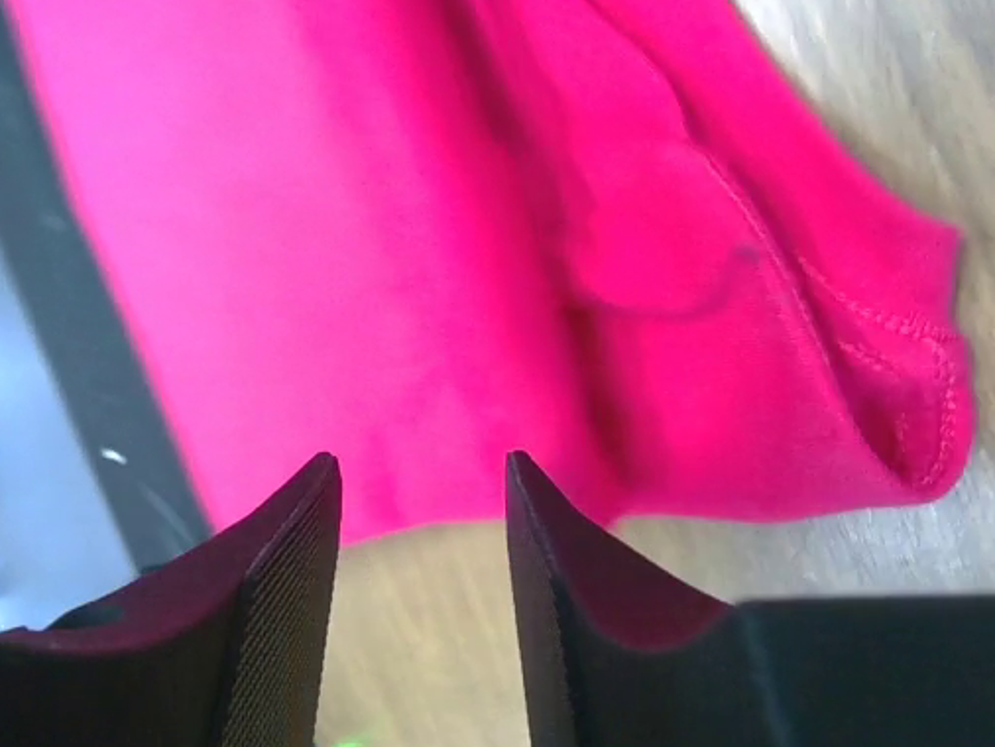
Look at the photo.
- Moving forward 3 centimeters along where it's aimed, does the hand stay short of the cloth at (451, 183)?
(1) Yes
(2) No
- 1
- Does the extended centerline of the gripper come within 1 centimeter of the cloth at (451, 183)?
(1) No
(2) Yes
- 1
